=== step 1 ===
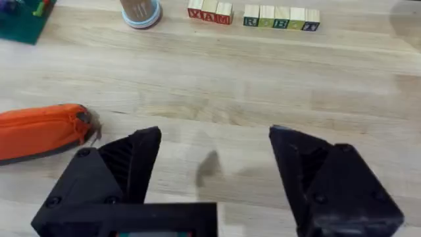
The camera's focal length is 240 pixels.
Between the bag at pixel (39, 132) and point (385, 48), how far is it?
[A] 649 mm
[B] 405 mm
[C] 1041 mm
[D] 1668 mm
[A] 649 mm
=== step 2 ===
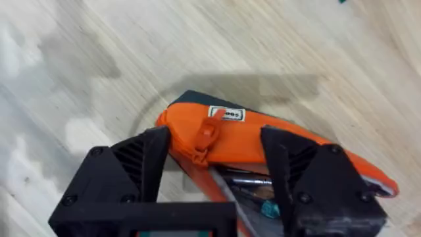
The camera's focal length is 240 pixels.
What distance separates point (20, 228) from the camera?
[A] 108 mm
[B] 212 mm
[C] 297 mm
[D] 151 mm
[C] 297 mm
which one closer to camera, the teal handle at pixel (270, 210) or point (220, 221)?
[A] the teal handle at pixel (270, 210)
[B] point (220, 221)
[B] point (220, 221)
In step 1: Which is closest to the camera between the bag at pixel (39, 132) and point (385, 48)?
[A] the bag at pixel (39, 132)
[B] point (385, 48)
[A] the bag at pixel (39, 132)
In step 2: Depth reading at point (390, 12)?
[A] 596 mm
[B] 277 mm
[B] 277 mm
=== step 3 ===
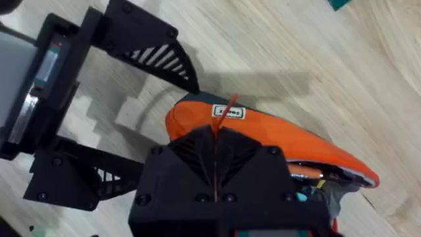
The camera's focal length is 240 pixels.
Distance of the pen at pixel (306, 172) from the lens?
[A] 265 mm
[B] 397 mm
[A] 265 mm
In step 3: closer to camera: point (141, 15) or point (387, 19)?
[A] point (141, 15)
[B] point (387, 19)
[A] point (141, 15)
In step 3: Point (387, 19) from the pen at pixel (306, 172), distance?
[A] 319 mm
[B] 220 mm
[B] 220 mm
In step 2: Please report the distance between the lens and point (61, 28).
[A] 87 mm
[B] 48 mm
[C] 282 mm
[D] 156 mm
[C] 282 mm
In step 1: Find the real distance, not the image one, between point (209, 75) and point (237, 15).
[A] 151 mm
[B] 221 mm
[A] 151 mm
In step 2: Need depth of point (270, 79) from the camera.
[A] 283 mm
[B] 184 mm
[A] 283 mm
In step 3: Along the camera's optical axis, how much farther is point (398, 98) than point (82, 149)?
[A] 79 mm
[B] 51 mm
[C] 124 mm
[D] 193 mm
[C] 124 mm
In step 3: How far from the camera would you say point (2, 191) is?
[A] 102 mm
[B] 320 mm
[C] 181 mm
[B] 320 mm
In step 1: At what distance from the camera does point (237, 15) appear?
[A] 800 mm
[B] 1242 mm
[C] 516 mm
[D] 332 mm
[C] 516 mm
